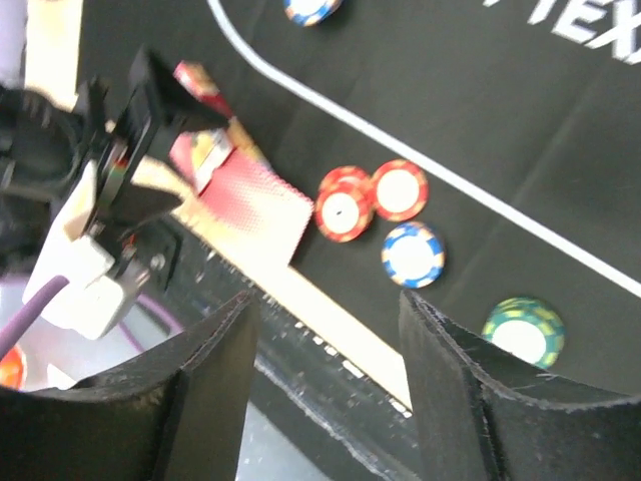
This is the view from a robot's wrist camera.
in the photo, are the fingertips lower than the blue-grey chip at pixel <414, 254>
yes
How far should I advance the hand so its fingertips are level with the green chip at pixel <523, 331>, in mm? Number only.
53
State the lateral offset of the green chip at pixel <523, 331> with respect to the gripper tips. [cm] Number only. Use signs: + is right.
+11
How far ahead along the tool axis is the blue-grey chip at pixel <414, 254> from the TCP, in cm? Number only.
11
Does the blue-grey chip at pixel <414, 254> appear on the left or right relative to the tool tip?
right
